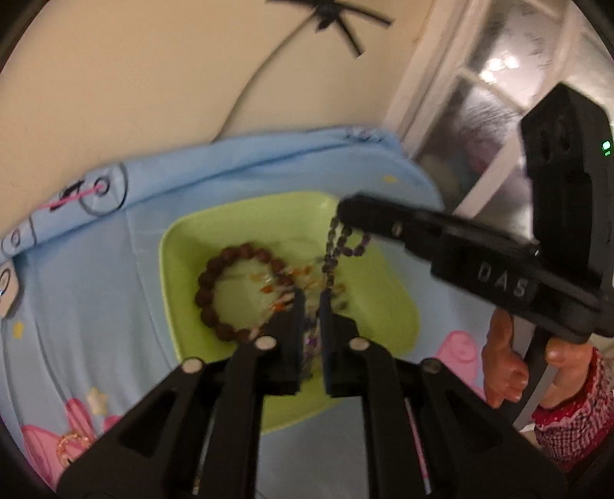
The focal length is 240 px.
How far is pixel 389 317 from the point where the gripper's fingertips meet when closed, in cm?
9.4

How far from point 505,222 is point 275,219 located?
1.509 feet

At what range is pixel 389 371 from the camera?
0.064 meters

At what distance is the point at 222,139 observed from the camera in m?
0.291

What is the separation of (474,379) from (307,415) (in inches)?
8.73

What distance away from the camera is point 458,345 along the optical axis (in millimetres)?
219

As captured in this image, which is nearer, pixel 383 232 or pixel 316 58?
pixel 383 232

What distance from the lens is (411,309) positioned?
172mm

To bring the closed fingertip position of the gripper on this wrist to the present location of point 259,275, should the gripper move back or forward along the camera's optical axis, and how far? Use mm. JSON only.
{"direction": "forward", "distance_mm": 83}

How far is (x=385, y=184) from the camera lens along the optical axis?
0.368m

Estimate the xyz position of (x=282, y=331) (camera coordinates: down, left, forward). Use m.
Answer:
(0.036, 0.011, 0.091)

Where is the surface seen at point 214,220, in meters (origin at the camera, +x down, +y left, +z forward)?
(-0.020, 0.083, 0.194)

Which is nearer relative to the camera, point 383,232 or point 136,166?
point 383,232

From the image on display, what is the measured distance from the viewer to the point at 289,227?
0.239 meters

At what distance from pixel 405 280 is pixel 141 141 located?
1.178ft

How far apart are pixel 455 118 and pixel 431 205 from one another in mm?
232

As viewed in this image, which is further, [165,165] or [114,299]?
[165,165]

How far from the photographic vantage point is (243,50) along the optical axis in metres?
0.205

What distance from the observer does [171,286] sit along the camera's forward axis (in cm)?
14.7

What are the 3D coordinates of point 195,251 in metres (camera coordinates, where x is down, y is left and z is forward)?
(0.007, 0.102, 0.194)

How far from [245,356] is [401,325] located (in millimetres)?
144

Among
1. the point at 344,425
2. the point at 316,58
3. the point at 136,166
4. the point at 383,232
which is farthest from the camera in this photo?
the point at 316,58

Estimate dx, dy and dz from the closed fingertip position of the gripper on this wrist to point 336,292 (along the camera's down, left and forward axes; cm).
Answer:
(1.1, -2.5, 8.9)

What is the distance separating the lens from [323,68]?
0.943 feet

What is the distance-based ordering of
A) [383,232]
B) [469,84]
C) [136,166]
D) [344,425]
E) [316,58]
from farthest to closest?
[469,84]
[316,58]
[136,166]
[344,425]
[383,232]

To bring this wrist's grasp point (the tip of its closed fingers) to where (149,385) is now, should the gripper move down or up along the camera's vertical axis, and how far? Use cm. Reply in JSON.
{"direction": "down", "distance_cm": 7.9}

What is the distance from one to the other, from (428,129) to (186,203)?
511mm
